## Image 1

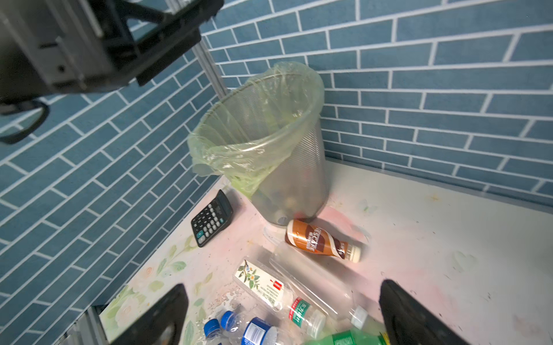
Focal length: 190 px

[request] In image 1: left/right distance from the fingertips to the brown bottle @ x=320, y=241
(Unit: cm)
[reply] Right by 8.9 centimetres.
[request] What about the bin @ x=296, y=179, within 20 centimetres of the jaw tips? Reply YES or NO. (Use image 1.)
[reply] NO.
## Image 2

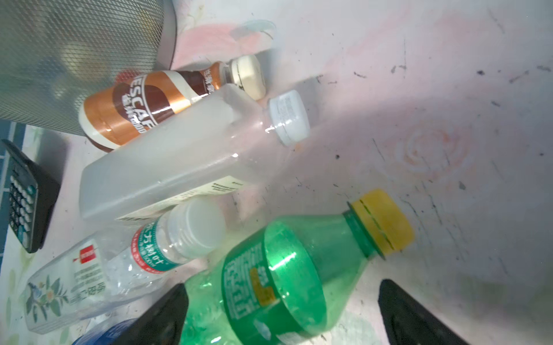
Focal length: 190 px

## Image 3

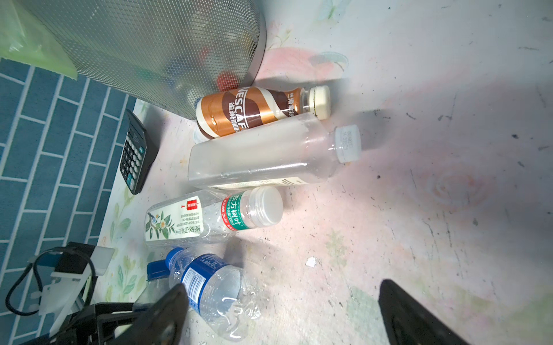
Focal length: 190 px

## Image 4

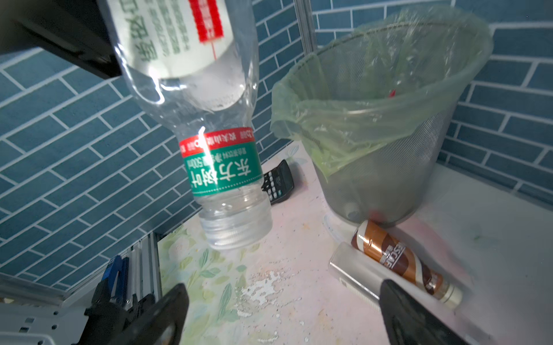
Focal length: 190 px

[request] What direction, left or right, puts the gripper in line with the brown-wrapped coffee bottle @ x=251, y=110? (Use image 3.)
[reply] Left.
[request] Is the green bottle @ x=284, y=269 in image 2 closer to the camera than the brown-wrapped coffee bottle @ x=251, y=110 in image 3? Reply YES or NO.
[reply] YES.
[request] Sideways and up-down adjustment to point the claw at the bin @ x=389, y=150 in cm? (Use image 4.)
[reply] Right by 14.4 centimetres, up by 0.6 centimetres.
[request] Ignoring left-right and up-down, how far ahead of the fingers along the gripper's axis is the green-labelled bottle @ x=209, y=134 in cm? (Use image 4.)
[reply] ~2.9 centimetres.
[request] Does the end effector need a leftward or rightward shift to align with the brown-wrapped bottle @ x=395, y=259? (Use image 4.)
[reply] Right.
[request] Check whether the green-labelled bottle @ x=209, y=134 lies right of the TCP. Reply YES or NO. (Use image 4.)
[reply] NO.
